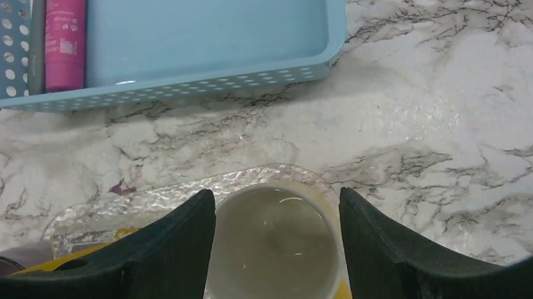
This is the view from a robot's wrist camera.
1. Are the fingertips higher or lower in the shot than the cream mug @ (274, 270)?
higher
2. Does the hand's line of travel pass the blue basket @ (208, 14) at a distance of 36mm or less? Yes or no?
no
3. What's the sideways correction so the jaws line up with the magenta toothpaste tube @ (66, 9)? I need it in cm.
left 19.2cm
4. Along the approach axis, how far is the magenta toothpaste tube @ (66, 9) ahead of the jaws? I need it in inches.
roughly 8.4in
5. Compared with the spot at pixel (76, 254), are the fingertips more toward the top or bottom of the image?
top
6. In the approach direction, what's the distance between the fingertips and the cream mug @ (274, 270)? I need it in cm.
roughly 1.9cm
